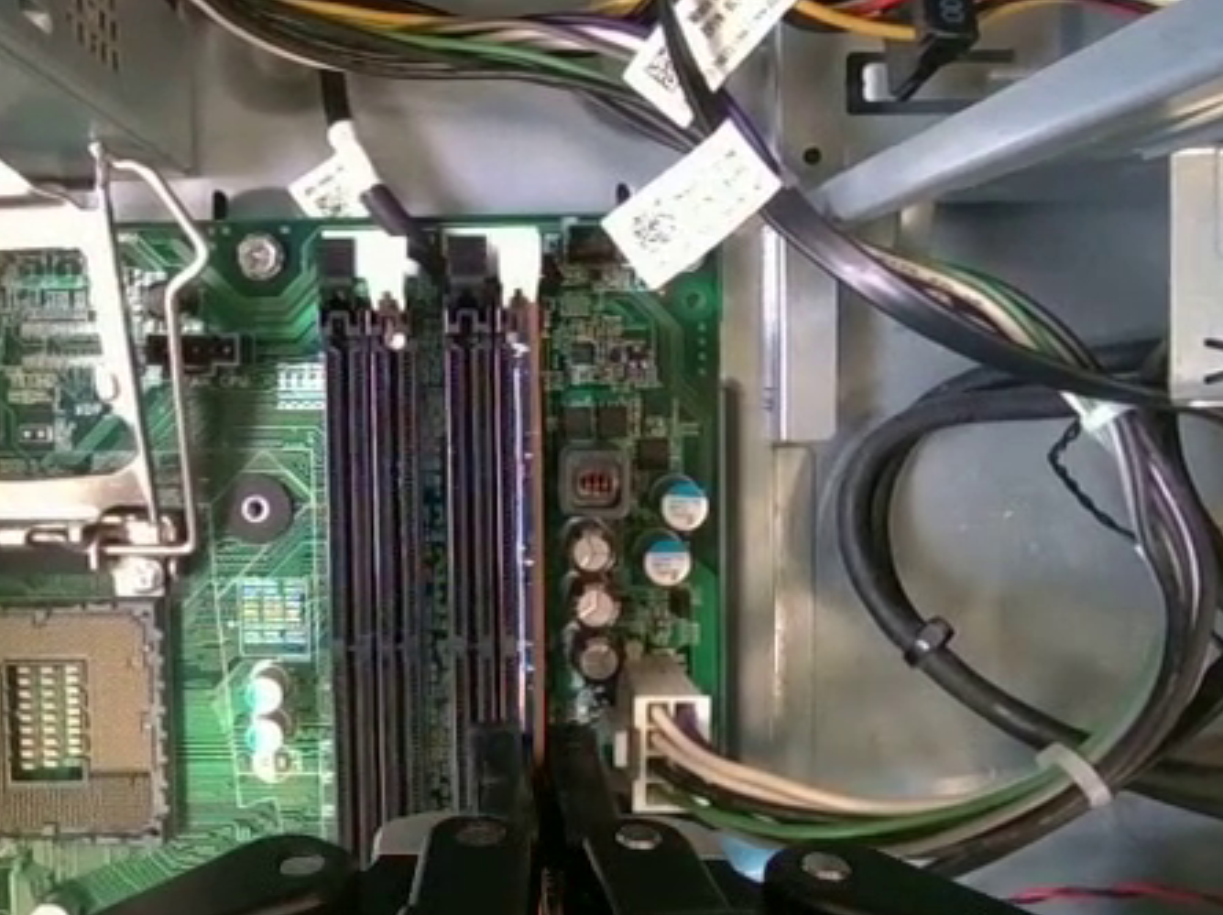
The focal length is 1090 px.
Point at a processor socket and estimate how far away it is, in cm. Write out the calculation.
Location: (31, 710)
Edges: (49, 611), (49, 836)
Size in the image = 836 - 611 = 225 px
Real size: about 4.0 cm
Distance from the camera = focal length * real size / size in the image = 1090 * 4.0 / 225 = 19.4 cm
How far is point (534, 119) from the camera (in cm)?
19.3
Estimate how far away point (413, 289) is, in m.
0.18
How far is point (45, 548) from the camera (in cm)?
18.7
